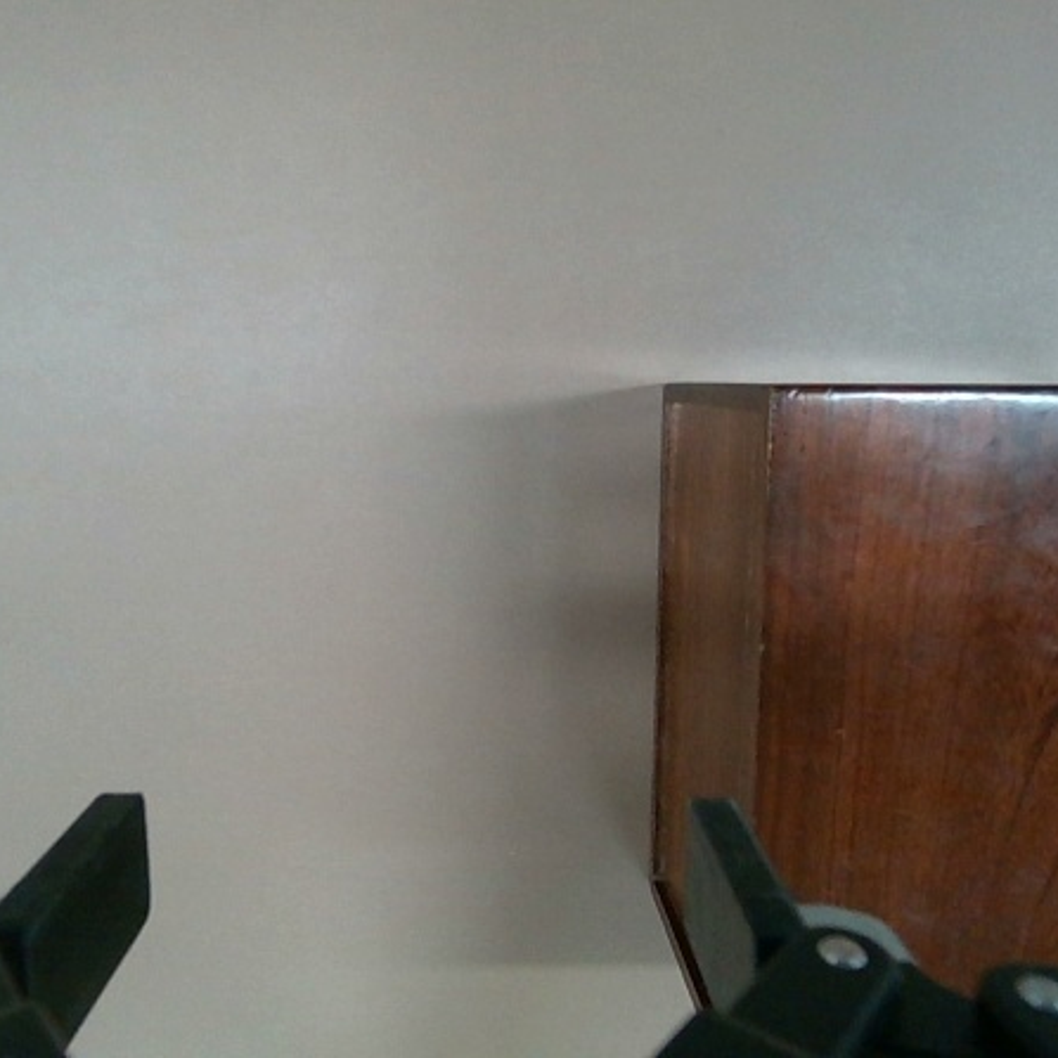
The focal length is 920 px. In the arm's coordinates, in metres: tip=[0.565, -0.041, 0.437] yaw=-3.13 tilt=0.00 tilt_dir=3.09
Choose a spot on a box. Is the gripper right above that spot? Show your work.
Box: pixel (988, 680)
Going straight down, the gripper lands at: (455, 535)
Error right in the picture ~ 0.237 m
Error up in the picture ~ -0.042 m
Picture right, in the arm's axes = (cos(yaw), sin(yaw)) = (cos(-3.13), sin(-3.13)) = (-1.000, -0.012)
Picture up, in the arm's axes = (-sin(yaw), cos(yaw)) = (0.012, -1.000)
Move = error right * picture right + error up * picture up = 0.237 * (-1.000, -0.012) + (-0.042) * (0.012, -1.000) = (-0.238, 0.039) m
Target = tip + move = (0.565, -0.041) + (-0.238, 0.039) = (0.327, -0.002) m
Distance to move = sqrt((-0.238)**2 + 0.039**2) = 0.241 m
Lined up (within 0.02 m)? 0.241 >= 0.02, so no
